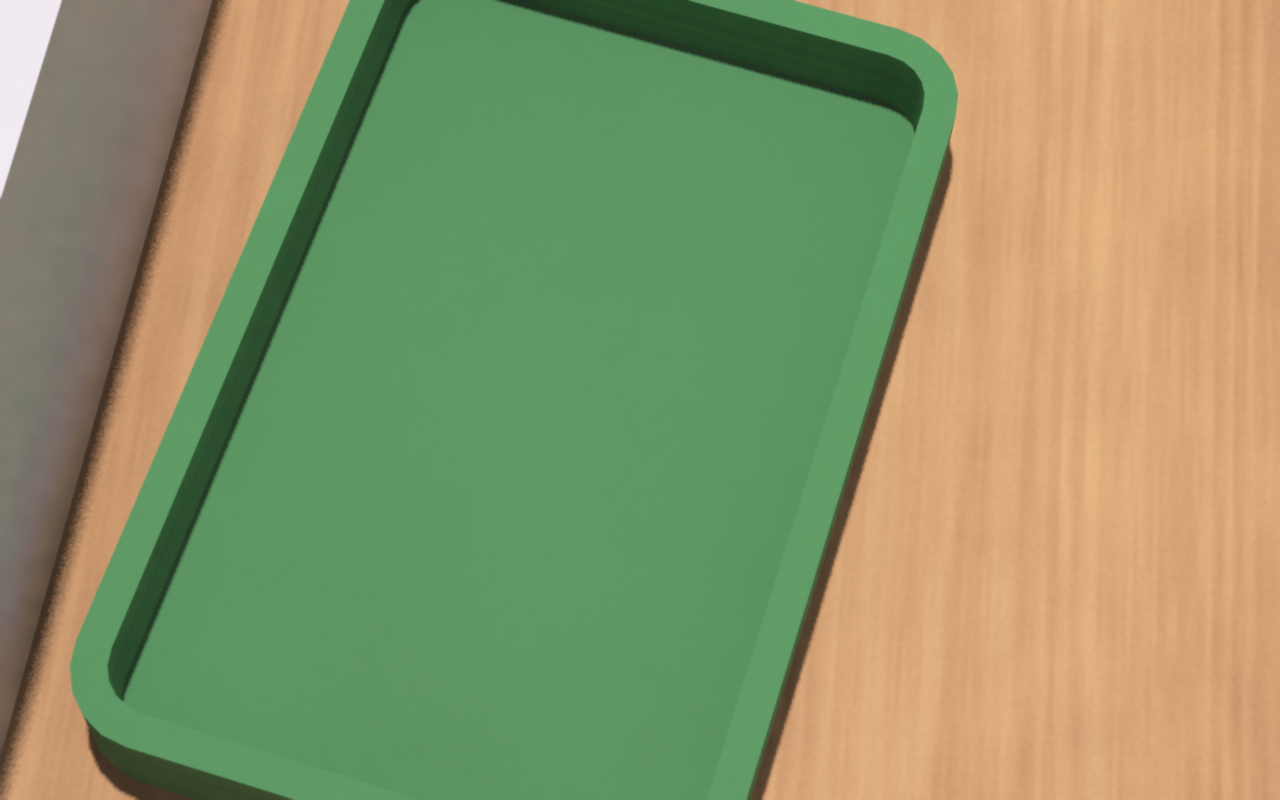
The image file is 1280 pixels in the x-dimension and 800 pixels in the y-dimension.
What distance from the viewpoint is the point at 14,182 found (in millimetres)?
371

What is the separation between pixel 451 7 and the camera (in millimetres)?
466

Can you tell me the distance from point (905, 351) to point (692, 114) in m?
0.054

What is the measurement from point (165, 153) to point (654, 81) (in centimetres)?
8.2

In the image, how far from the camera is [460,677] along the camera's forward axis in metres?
0.414

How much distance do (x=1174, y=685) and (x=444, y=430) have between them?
11.9cm

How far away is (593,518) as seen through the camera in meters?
0.426

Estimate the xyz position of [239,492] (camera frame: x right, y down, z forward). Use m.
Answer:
(-0.062, 0.014, 0.426)

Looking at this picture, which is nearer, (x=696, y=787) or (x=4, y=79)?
(x=4, y=79)

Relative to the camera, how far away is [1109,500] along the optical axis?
0.432 m

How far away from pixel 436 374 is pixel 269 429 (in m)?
0.028

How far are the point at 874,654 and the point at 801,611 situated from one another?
0.021 meters

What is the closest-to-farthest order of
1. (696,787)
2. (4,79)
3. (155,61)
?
(4,79) → (696,787) → (155,61)

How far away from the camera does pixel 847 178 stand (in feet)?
1.486

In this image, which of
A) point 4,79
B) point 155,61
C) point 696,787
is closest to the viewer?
point 4,79

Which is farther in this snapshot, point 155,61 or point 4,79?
point 155,61

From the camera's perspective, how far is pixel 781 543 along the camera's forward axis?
425 millimetres

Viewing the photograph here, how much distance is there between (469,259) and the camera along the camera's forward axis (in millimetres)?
445

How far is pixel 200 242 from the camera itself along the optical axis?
0.449m

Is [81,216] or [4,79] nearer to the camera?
[4,79]

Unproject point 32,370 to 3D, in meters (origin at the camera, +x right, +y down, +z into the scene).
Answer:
(-0.087, -0.004, 0.395)

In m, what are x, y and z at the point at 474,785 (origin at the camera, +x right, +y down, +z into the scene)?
(-0.024, 0.057, 0.407)
